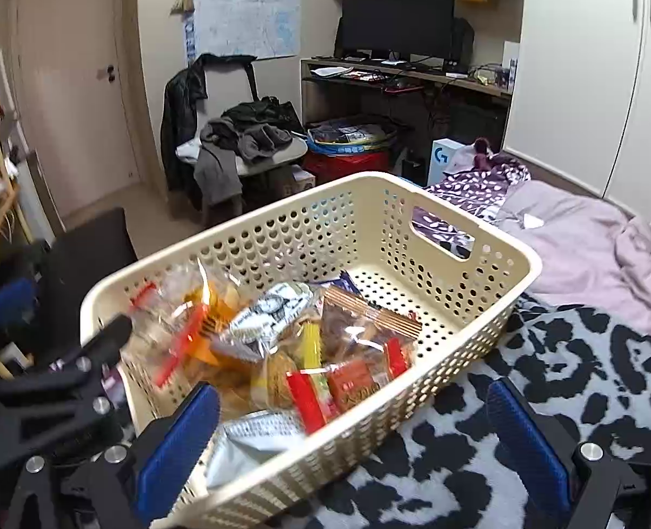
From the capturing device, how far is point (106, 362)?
0.12m

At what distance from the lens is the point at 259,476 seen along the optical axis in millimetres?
108

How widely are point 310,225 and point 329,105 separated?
2.23m

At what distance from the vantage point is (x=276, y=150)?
1.33 m

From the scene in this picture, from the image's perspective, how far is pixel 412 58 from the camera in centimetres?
167.2

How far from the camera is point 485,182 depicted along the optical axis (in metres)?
1.05

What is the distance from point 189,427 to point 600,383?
0.25 metres

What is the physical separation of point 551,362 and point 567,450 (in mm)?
166

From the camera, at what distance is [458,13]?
1339 mm

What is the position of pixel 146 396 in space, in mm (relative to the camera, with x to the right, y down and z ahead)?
(-135, 95, 207)

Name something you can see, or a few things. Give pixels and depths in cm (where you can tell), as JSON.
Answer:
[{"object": "cream basket", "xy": [463, 320]}, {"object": "black-and-white blanket", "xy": [598, 390], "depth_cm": 15.9}]

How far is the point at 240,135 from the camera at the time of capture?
4.262ft

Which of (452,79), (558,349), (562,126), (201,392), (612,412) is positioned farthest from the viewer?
(452,79)

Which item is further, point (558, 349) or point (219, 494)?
point (558, 349)

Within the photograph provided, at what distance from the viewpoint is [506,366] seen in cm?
18.5

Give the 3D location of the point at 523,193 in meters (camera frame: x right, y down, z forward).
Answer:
(0.601, -0.229, 0.876)

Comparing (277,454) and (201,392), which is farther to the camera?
(277,454)

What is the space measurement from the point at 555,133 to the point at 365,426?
4.086ft
